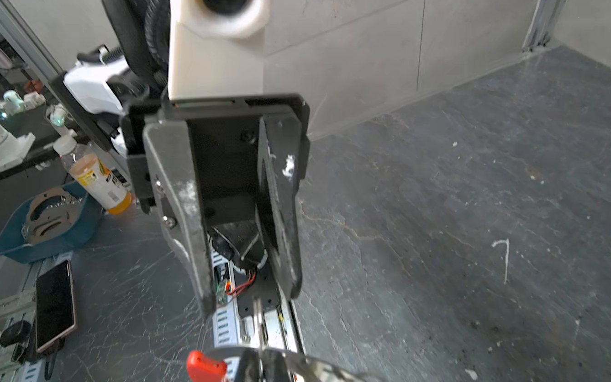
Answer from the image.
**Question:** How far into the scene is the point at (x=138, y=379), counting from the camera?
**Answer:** Roughly 45.5 cm.

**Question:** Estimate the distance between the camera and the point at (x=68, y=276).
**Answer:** Roughly 56.8 cm.

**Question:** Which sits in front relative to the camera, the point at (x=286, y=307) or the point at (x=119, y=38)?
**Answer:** The point at (x=119, y=38).

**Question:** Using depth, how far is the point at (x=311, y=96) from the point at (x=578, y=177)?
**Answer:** Roughly 49.6 cm.

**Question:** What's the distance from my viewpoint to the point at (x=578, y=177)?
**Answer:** Roughly 54.6 cm.

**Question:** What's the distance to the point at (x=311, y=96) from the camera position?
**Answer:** Roughly 74.3 cm.

